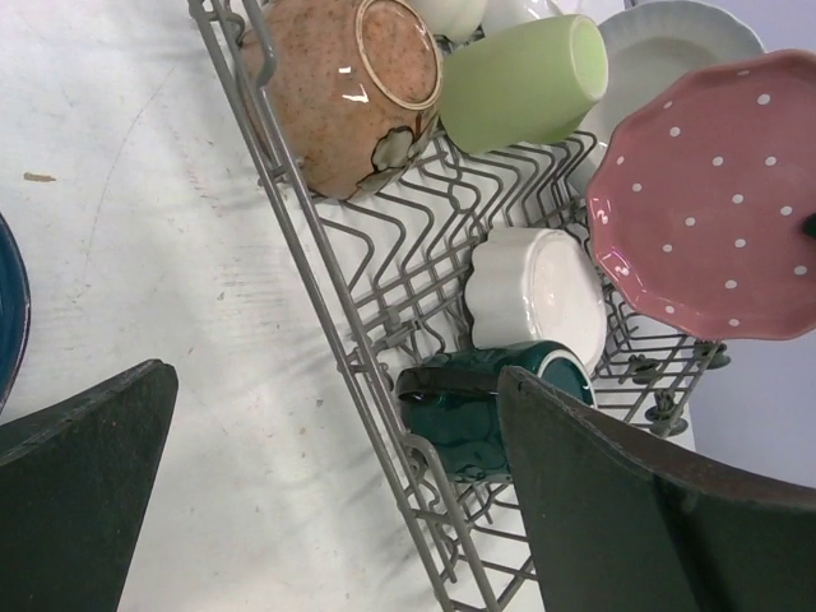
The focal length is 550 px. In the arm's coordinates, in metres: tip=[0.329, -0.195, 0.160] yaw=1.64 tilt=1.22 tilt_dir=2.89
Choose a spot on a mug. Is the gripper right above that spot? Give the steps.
Mug: at (459, 395)
Spot straight below the gripper: (136, 397)
Offset right in the image ~ 0.166 m
Offset up in the image ~ 0.007 m
Image right, in the arm's axes = (cos(yaw), sin(yaw)) = (cos(1.64), sin(1.64)) = (-0.069, 0.998)
Image up, in the arm's axes = (-sin(yaw), cos(yaw)) = (-0.998, -0.069)
Move = offset right * image right + offset up * image up = 0.166 * (-0.069, 0.998) + 0.007 * (-0.998, -0.069) = (-0.018, 0.165) m
Goal = tip + move = (0.329, -0.195) + (-0.018, 0.165) = (0.311, -0.030) m
Length of the move = sqrt((-0.018)**2 + 0.165**2) = 0.166 m
Lined up (within 0.02 m)? 0.166 >= 0.02, so no
